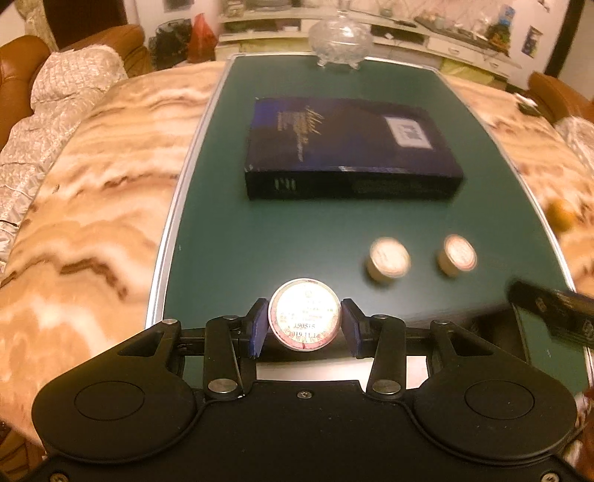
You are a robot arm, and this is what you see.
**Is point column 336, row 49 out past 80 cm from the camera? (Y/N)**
N

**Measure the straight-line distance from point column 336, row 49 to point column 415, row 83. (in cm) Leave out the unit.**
20.4

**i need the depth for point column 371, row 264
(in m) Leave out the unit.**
0.267

